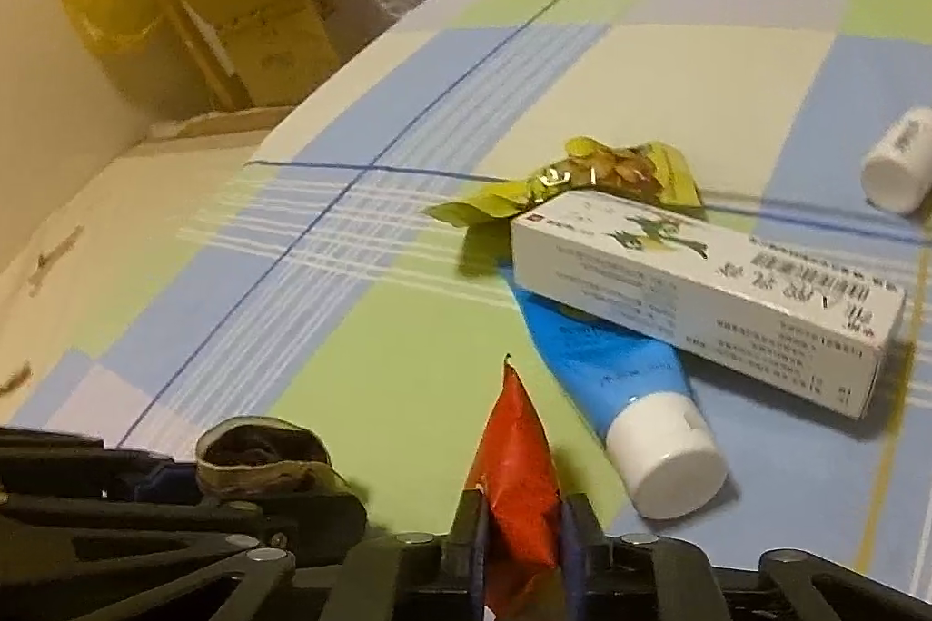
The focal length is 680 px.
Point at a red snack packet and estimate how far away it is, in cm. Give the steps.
Location: (522, 480)
Edges: (484, 494), (558, 481)
Size in the image = √((558 - 484)² + (494 - 481)²) = 75 px
True size ≈ 1.6 cm
Distance from the camera = focal length × true size / size in the image = 680 × 1.6 / 75 = 14.5 cm
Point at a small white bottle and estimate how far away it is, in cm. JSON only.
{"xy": [905, 161], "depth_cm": 21.8}
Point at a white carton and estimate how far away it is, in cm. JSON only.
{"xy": [705, 290], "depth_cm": 19.1}
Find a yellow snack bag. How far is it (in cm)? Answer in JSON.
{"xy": [598, 177], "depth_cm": 27.0}
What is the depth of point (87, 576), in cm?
8.9
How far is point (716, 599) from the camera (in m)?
0.077
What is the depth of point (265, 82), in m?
1.182
